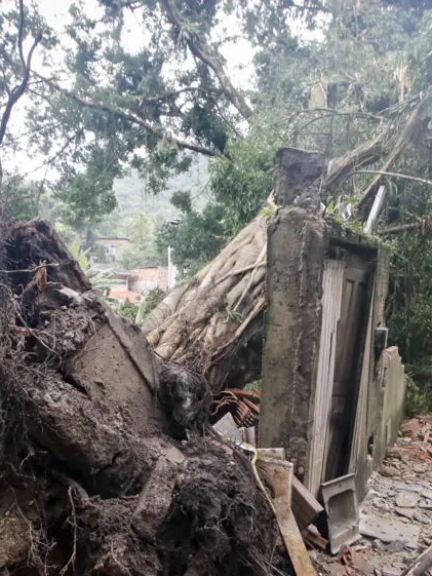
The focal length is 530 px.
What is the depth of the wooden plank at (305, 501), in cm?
327.5
